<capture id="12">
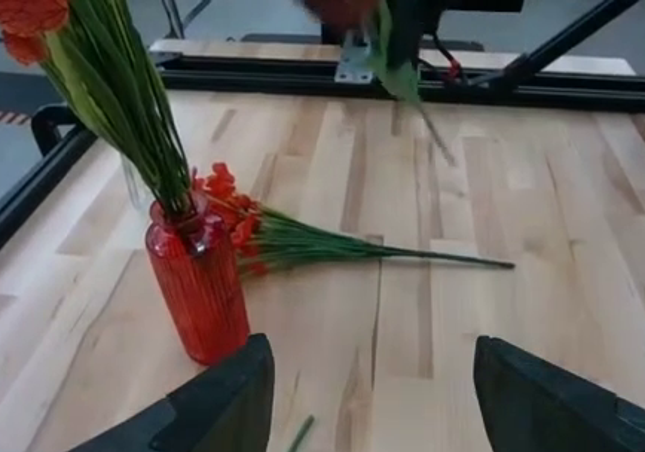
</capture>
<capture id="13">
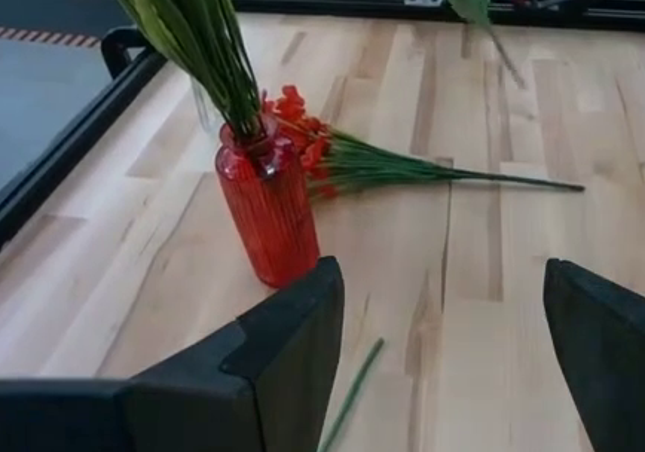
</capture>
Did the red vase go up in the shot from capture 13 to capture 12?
No

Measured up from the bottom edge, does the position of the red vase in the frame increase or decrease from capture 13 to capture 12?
Decrease

